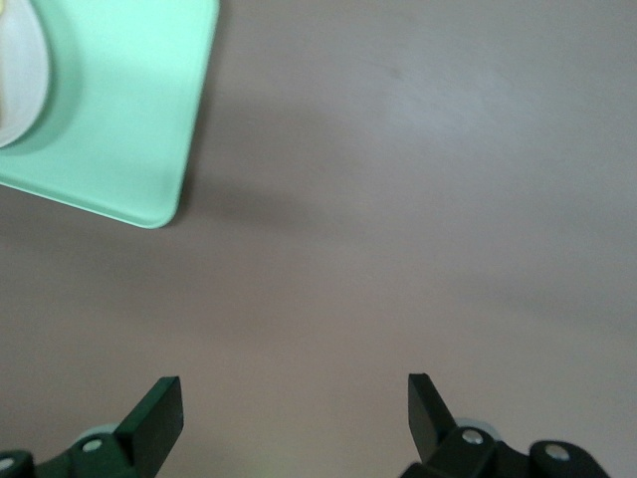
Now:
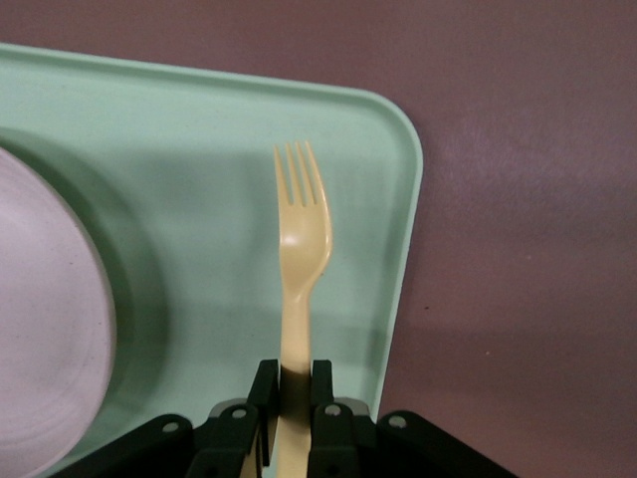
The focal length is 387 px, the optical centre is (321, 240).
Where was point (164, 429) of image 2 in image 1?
on the gripper
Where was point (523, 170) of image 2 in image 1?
[275, 15]
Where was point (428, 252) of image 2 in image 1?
[225, 54]
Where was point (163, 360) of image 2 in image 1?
[80, 96]
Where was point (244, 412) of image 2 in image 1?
on the gripper
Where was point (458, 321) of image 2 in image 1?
[239, 96]
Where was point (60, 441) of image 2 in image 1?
[19, 130]
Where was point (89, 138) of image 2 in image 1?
out of view
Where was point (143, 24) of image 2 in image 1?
out of view
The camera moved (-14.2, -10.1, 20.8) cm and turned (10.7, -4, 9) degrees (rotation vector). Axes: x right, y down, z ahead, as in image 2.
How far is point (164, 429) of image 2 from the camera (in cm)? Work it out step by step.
Same point in image 1: it moves with the camera, so can't triangulate
Depth by eye ≈ 10.7 cm
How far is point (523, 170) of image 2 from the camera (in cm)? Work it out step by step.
Same point in image 1: (275, 15)
Lens distortion: small
With the camera's turn undone = (275, 15) rotated by (-10.7, 4, -9) degrees = (279, 111)
Shift in x = 279 - 523 = -244 px
Pixels from centre = 279 - 321 = -42 px
Depth = (focal length · move right - pixels from centre · move ahead) / shift = (387 · (-14.2) - (-42) · 20.8) / (-244) = (-5495.4 - (-873.6)) / (-244) = -4621.8 / (-244) = 18.9 cm
